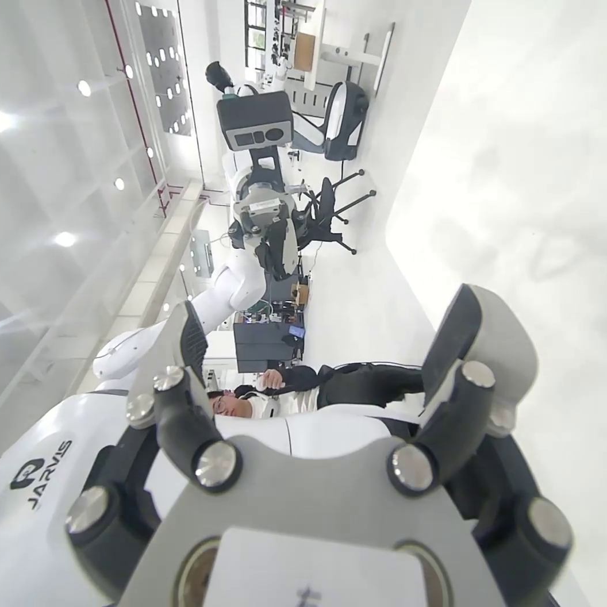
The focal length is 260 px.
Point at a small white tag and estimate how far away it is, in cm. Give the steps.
Pixel: (260, 568)
Endpoints: (214, 567), (421, 567)
Size in the image = 421 - 214 = 207 px
Actual size ≈ 3.7 cm
Distance from the camera = focal length × actual size / size in the image = 260 × 3.7 / 207 = 4.6 cm
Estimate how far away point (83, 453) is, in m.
0.34
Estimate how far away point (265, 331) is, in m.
4.37
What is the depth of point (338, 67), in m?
2.74
